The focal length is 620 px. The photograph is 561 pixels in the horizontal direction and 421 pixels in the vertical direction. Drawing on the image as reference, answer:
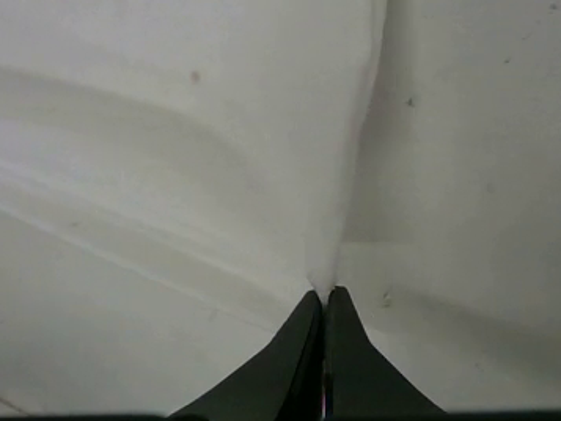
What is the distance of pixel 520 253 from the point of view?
0.16 m

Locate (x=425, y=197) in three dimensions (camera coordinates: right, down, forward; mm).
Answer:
(42, -4, 175)

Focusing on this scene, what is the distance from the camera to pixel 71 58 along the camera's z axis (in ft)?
0.94

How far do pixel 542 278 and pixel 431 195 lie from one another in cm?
3.9

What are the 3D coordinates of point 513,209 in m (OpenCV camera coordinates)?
(0.061, 0.000, 0.157)

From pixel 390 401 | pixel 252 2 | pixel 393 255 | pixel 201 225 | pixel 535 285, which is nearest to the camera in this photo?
pixel 390 401

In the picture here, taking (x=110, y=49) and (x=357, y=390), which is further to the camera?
(x=110, y=49)

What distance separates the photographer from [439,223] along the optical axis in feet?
0.57

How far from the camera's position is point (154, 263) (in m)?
0.27

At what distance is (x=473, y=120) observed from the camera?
161mm

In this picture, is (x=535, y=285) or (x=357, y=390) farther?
(x=535, y=285)

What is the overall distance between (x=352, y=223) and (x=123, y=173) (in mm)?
120

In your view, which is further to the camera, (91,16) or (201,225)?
(91,16)

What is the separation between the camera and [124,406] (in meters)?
0.30

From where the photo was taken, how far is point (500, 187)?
159 mm

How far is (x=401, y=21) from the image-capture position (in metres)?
0.17

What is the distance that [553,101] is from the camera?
146mm

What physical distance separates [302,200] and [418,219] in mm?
44

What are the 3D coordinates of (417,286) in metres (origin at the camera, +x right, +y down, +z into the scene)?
(0.041, 0.023, 0.181)

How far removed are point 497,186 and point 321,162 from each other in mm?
59

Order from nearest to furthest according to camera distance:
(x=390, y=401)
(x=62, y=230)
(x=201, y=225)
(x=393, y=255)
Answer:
(x=390, y=401) < (x=393, y=255) < (x=201, y=225) < (x=62, y=230)

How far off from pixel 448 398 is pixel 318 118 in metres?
0.10
